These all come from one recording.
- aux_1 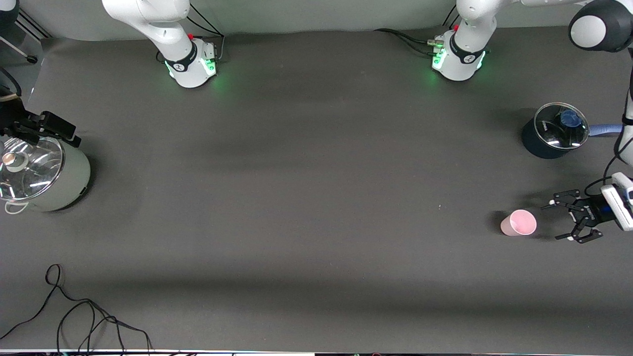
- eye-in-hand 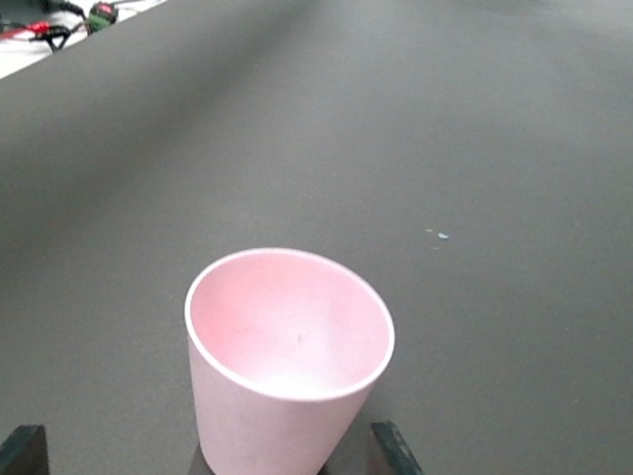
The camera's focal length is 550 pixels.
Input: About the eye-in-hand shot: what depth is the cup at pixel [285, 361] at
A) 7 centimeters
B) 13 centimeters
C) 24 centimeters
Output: C
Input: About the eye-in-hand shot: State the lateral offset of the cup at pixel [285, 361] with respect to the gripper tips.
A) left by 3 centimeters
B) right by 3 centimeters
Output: B
